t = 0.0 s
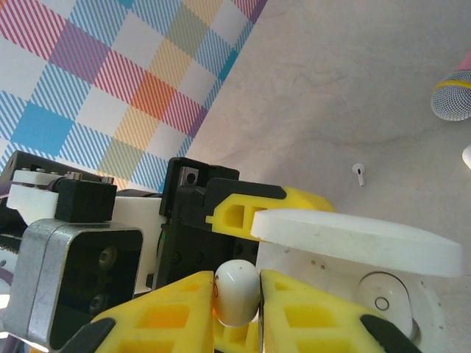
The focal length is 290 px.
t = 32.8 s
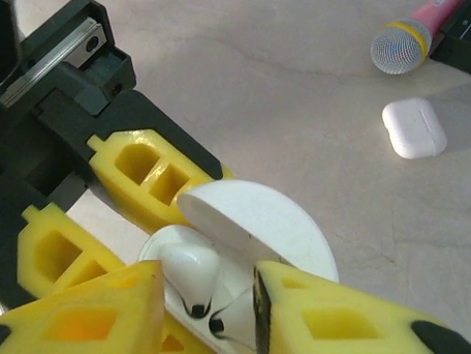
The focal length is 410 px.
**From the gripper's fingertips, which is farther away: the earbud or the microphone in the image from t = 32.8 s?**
microphone

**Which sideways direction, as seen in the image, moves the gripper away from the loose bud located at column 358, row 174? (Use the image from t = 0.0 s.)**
left

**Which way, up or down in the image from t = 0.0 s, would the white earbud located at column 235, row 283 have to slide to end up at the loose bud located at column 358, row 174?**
up

